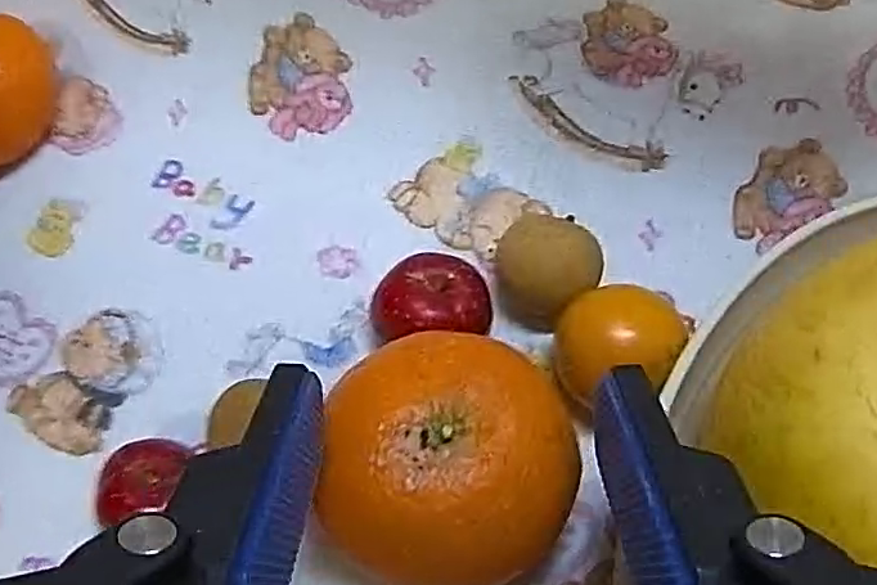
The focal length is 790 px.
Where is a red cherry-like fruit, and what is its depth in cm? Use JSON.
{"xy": [432, 295], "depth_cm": 16.5}
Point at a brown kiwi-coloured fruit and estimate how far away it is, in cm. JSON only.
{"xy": [551, 266], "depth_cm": 16.9}
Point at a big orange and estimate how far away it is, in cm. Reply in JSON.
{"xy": [448, 481], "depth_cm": 12.2}
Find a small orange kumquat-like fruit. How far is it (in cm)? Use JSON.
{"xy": [621, 340], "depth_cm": 15.4}
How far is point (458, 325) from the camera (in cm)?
16.3
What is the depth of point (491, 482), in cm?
12.3
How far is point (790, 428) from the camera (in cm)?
10.3
